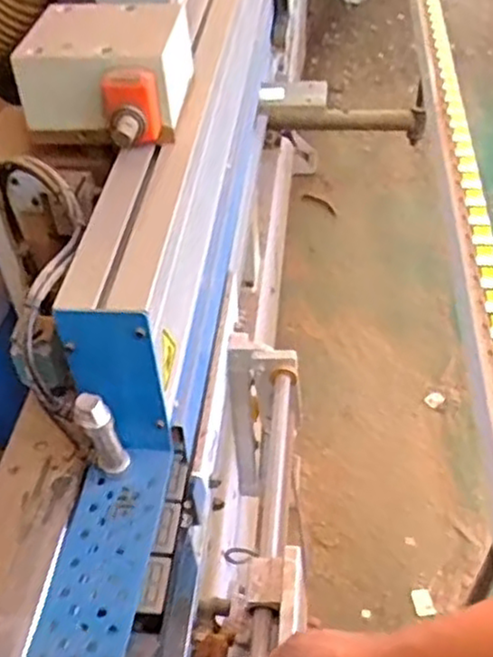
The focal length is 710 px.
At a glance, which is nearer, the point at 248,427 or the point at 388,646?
the point at 388,646

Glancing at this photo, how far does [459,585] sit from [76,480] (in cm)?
112.6

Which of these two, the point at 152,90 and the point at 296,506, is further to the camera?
the point at 296,506

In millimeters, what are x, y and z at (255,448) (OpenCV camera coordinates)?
(14, 192, 1117)

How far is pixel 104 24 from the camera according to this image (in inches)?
30.42

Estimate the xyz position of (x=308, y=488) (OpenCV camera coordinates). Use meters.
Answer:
(0.153, 0.399, 1.733)

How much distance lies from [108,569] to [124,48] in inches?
20.05

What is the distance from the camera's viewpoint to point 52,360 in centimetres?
68.7

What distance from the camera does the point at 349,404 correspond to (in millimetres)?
1912

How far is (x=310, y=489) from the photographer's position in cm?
173.2

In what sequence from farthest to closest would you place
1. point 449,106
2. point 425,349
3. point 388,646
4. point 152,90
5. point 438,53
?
point 425,349 > point 438,53 > point 449,106 > point 152,90 > point 388,646

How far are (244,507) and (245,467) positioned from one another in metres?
0.069

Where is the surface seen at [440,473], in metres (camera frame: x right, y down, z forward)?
(0.488, 0.365, 1.749)

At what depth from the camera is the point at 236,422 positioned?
1065mm

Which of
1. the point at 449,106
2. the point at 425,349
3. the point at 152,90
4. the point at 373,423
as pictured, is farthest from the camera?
the point at 425,349

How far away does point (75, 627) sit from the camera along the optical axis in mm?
559

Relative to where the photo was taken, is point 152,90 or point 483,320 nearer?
point 152,90

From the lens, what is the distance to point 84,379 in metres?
0.643

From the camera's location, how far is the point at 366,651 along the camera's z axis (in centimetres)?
50.5

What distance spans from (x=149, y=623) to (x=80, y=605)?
91 mm

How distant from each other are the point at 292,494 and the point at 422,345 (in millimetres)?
679

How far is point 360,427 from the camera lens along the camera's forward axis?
1.867 m

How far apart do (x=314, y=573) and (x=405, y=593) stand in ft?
0.676
